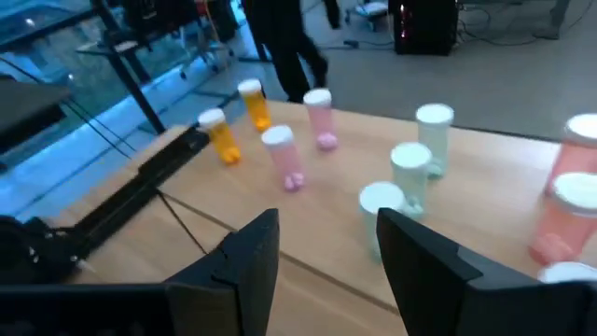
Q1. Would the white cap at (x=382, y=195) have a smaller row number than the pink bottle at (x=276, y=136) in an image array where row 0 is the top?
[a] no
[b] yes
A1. [a]

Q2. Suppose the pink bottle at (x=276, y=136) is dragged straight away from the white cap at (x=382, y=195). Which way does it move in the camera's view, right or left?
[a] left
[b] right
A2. [a]

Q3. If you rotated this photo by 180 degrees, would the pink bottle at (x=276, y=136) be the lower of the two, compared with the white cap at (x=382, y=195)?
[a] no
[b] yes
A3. [b]

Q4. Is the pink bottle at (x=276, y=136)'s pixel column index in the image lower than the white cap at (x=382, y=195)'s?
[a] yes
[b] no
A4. [a]

